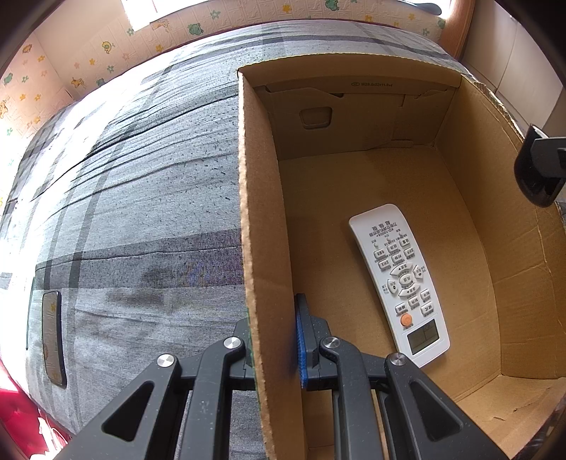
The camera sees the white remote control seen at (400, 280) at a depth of 0.14m.
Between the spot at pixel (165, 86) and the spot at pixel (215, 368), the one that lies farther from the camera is the spot at pixel (165, 86).
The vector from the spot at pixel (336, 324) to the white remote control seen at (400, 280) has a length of 0.06m.
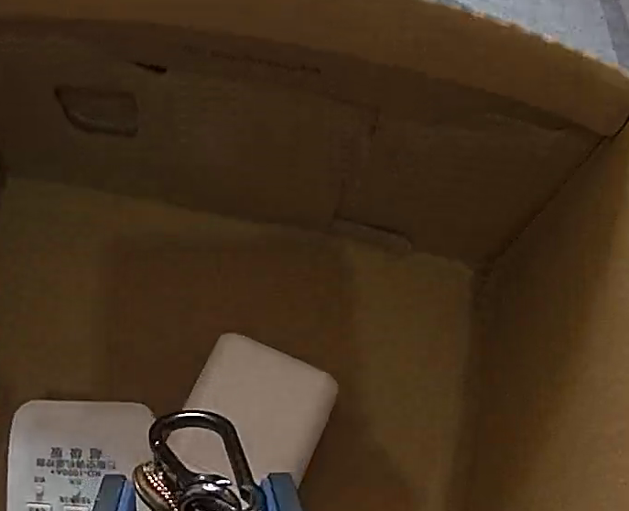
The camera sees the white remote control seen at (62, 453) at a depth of 0.15m.
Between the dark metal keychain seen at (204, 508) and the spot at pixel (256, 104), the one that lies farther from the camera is the spot at pixel (256, 104).
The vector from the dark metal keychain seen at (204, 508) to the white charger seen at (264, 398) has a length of 0.06m.
